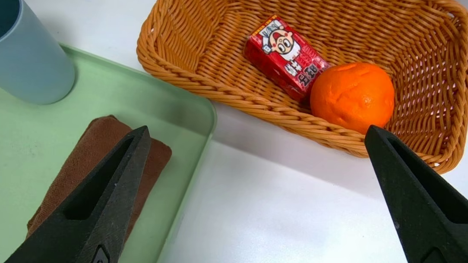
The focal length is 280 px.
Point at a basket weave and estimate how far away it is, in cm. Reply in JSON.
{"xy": [403, 29], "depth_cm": 31.2}
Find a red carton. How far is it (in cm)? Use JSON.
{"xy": [279, 51], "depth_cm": 30.1}
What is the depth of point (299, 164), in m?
0.313
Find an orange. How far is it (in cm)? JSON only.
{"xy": [352, 92], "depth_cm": 24.8}
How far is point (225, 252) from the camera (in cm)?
27.8
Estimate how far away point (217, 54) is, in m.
0.331
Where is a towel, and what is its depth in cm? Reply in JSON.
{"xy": [108, 130], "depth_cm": 24.3}
